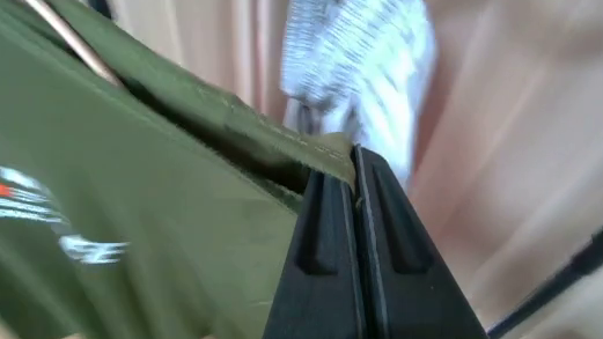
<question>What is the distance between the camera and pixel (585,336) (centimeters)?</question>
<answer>Roughly 88.5 cm</answer>
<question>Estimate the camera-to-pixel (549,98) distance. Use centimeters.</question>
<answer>Roughly 59.2 cm</answer>
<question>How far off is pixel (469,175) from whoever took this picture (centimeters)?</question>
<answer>Roughly 76.5 cm</answer>
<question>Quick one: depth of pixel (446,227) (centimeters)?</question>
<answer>Roughly 89.5 cm</answer>
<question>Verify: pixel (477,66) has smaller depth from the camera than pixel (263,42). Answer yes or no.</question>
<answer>Yes</answer>
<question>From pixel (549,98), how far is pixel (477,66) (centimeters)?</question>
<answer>Roughly 12.6 cm</answer>
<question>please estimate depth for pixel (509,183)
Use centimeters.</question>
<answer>Roughly 72.5 cm</answer>
